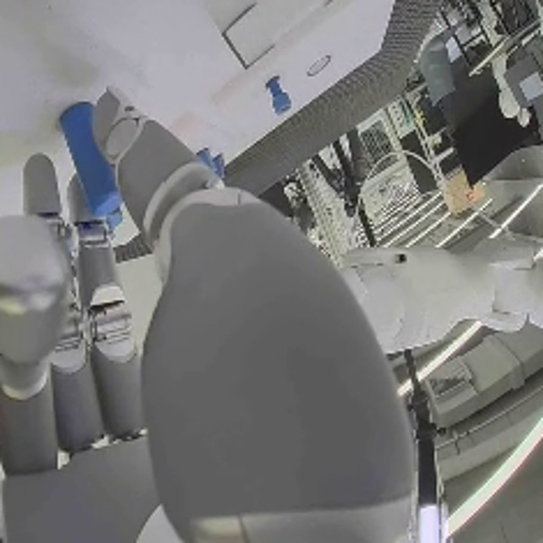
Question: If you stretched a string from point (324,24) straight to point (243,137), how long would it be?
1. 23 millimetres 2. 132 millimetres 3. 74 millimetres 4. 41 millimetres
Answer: 2

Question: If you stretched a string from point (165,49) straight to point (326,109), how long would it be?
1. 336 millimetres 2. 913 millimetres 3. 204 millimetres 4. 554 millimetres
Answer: 1

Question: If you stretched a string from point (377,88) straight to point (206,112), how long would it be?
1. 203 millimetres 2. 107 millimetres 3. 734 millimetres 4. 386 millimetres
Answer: 4

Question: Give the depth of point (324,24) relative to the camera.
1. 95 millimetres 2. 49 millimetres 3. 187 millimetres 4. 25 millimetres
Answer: 3

